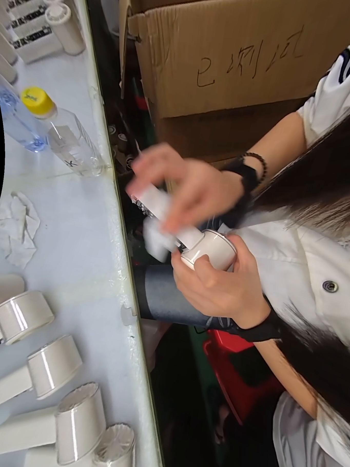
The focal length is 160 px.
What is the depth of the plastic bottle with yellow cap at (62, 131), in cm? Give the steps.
Edges: (34, 86), (89, 175)
Real span ≈ 17.4 cm
Span in the image = √((89 − 34)² + (175 − 86)²) = 105 px
Distance = focal length × real span ÷ span in the image = 160 × 17.4 ÷ 105 = 26.5 cm
